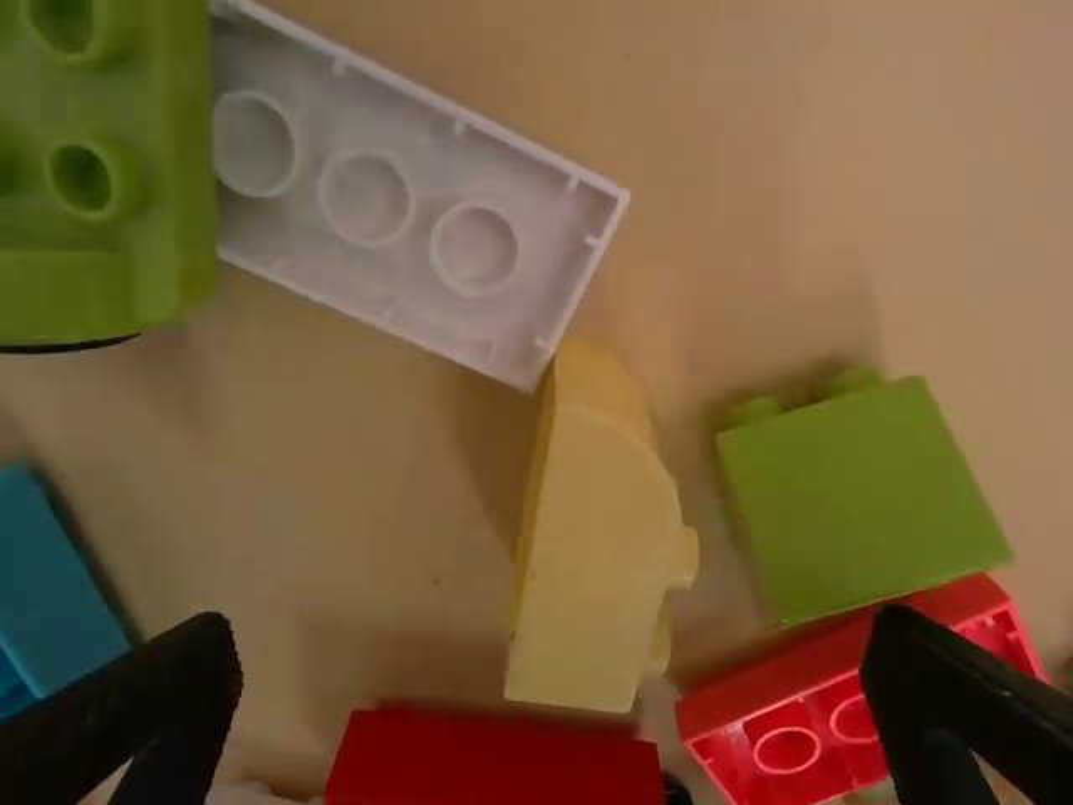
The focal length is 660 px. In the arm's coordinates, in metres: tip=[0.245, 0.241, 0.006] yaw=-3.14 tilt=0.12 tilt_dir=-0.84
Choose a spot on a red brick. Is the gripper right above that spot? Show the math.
Red brick: pixel (493, 758)
Going straight down, the gripper lands at: (554, 646)
Error right in the picture ≈ -0.014 m
Error up in the picture ≈ -0.047 m
Picture right, in the arm's axes = (cos(yaw), sin(yaw)) = (cos(-3.14), sin(-3.14)) = (-1.000, -0.002)
Picture up, in the arm's axes = (-sin(yaw), cos(yaw)) = (0.002, -1.000)
Move = error right * picture right + error up * picture up = -0.014 * (-1.000, -0.002) + (-0.047) * (0.002, -1.000) = (0.014, 0.047) m
Goal = tip + move = (0.245, 0.241) + (0.014, 0.047) = (0.259, 0.288) m
Length of the move = sqrt(0.014^2 + 0.047^2) = 0.049 m
Lined up (within 0.02 m)? 0.049 >= 0.02, so no
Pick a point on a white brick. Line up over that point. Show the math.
White brick: pixel (394, 195)
Going straight down, the gripper lands at: (554, 646)
Error right in the picture ≈ -0.023 m
Error up in the picture ≈ 0.062 m
Picture right, in the arm's axes = (cos(yaw), sin(yaw)) = (cos(-3.14), sin(-3.14)) = (-1.000, -0.002)
Picture up, in the arm's axes = (-sin(yaw), cos(yaw)) = (0.002, -1.000)
Move = error right * picture right + error up * picture up = -0.023 * (-1.000, -0.002) + 0.062 * (0.002, -1.000) = (0.023, -0.062) m
Goal = tip + move = (0.245, 0.241) + (0.023, -0.062) = (0.268, 0.179) m
Length of the move = sqrt(0.023^2 + (-0.062)^2) = 0.066 m
Lined up to begin with (within 0.02 m)? 0.066 >= 0.02, so no
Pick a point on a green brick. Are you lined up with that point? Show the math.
Green brick: pixel (860, 493)
Going straight down, the gripper lands at: (554, 646)
Error right in the picture ≈ 0.044 m
Error up in the picture ≈ 0.020 m
Picture right, in the arm's axes = (cos(yaw), sin(yaw)) = (cos(-3.14), sin(-3.14)) = (-1.000, -0.002)
Picture up, in the arm's axes = (-sin(yaw), cos(yaw)) = (0.002, -1.000)
Move = error right * picture right + error up * picture up = 0.044 * (-1.000, -0.002) + 0.020 * (0.002, -1.000) = (-0.044, -0.020) m
Goal = tip + move = (0.245, 0.241) + (-0.044, -0.020) = (0.201, 0.221) m
Length of the move = sqrt((-0.044)^2 + (-0.020)^2) = 0.048 m
Lined up (within 0.02 m)? 0.048 >= 0.02, so no
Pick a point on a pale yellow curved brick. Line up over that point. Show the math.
Pale yellow curved brick: pixel (589, 545)
Going straight down, the gripper lands at: (554, 646)
Error right in the picture ≈ 0.005 m
Error up in the picture ≈ 0.018 m
Picture right, in the arm's axes = (cos(yaw), sin(yaw)) = (cos(-3.14), sin(-3.14)) = (-1.000, -0.002)
Picture up, in the arm's axes = (-sin(yaw), cos(yaw)) = (0.002, -1.000)
Move = error right * picture right + error up * picture up = 0.005 * (-1.000, -0.002) + 0.018 * (0.002, -1.000) = (-0.005, -0.018) m
Goal = tip + move = (0.245, 0.241) + (-0.005, -0.018) = (0.240, 0.223) m
Length of the move = sqrt((-0.005)^2 + (-0.018)^2) = 0.019 m
Lined up to begin with (within 0.02 m)? 0.019 < 0.02, so yes
